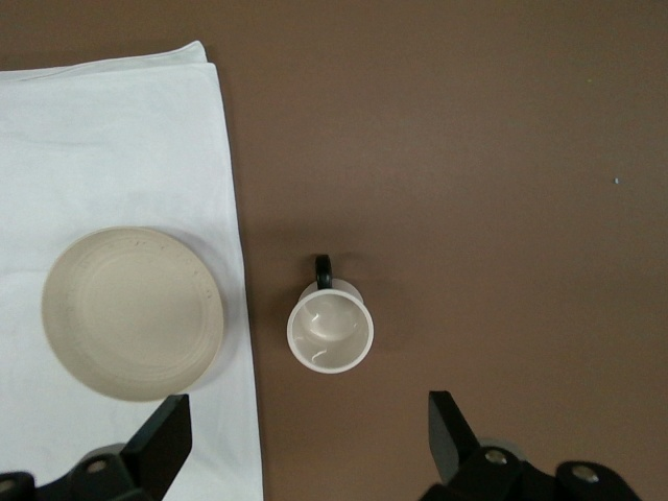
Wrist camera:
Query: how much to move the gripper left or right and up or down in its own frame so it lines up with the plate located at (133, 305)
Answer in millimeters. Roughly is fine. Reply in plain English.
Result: To center the plate located at (133, 305) on the tool axis, the gripper moves 247mm left and 49mm down.
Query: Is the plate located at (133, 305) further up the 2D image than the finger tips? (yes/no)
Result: Yes.
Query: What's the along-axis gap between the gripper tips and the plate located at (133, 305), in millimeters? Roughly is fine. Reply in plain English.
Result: For the fingertips to be even with the plate, the arm must advance 351mm.
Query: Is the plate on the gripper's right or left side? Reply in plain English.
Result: Relative to my fingers, the plate is on my left.
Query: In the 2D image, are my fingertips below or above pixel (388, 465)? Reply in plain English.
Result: In the 2D image, the fingertips are above pixel (388, 465).
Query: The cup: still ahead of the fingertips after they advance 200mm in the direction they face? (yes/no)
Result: Yes
